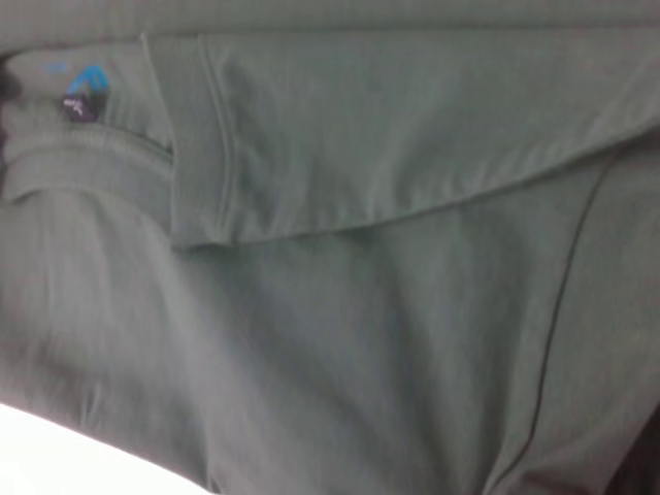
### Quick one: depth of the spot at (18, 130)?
31.9 centimetres

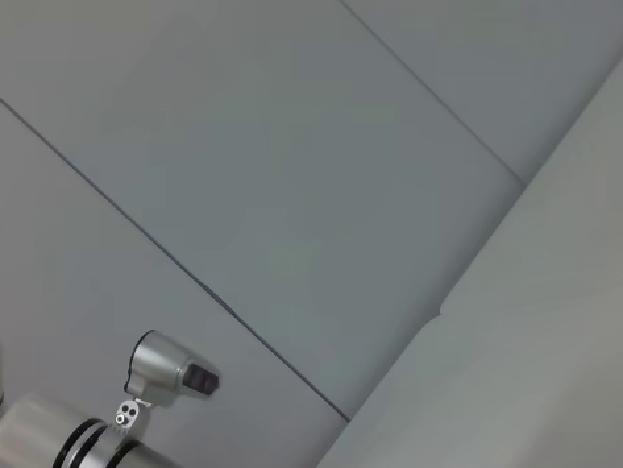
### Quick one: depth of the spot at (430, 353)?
87.4 centimetres

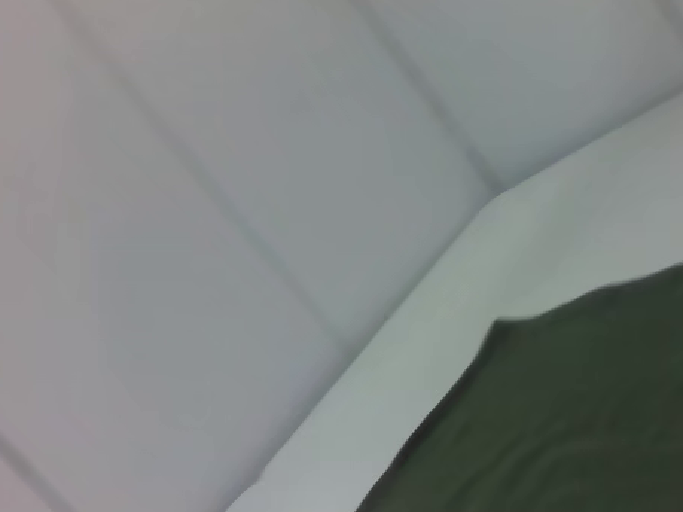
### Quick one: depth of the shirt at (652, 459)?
47.5 centimetres

